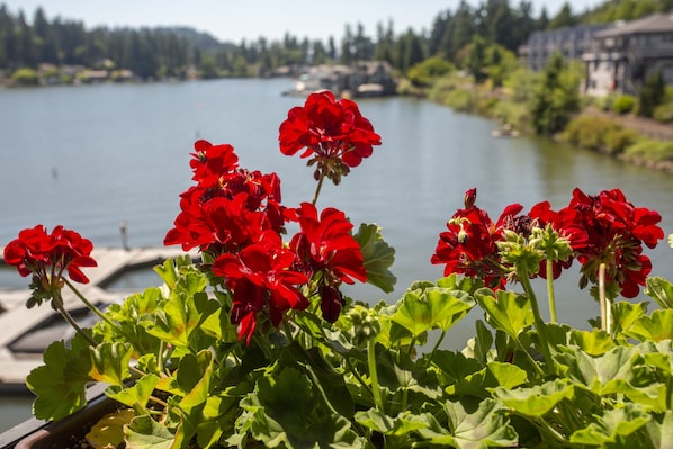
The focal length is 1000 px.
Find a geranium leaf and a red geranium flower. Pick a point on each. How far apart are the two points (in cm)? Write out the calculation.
Geranium leaf: pixel (61, 379), depth ≈ 102.7 cm
Red geranium flower: pixel (328, 253), depth ≈ 91.5 cm
Gap in the image plane ≈ 30.5 cm
Depth gap = 102.7 - 91.5 = 11.2 cm
Total distance = √(gap in the image plane² + depth gap²) = √(30.5² + 11.2²) = 32.5 cm
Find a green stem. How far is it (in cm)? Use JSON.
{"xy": [537, 319], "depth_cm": 91.9}
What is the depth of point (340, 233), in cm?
91.1
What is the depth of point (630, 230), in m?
1.04
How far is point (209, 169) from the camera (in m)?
1.08
